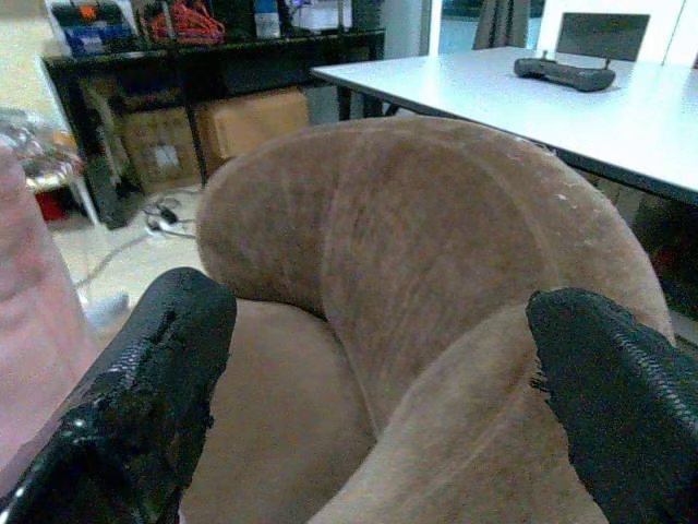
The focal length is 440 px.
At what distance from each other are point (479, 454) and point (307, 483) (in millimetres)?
321

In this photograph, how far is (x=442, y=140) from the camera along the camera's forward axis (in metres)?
0.60

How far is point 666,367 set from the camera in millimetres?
66

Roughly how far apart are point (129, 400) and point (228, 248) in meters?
0.78

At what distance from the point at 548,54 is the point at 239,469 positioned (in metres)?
1.27

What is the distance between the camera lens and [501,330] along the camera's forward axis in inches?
14.25

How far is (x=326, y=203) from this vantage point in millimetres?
725

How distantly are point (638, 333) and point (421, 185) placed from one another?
518mm

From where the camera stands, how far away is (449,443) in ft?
0.98

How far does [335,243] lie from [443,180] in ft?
0.73

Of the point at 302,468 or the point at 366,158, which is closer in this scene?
the point at 302,468

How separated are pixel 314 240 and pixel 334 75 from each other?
1.488 feet

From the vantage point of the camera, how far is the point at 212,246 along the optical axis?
0.82 m

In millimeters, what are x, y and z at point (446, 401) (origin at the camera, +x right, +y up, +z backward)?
(73, -109, -335)

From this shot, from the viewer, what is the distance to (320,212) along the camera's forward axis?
0.73 metres

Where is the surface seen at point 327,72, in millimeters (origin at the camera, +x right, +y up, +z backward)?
(-52, 427, -1021)

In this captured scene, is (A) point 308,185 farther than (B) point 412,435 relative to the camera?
Yes

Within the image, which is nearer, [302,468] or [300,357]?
[302,468]

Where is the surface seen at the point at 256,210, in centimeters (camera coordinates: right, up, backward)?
(-16.5, 8.3, -78.1)

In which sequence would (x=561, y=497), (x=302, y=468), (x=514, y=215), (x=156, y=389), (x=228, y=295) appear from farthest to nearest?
(x=302, y=468) → (x=514, y=215) → (x=561, y=497) → (x=228, y=295) → (x=156, y=389)

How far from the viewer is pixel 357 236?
662 millimetres

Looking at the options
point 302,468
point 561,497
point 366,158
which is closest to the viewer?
point 561,497

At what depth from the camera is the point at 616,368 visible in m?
0.07
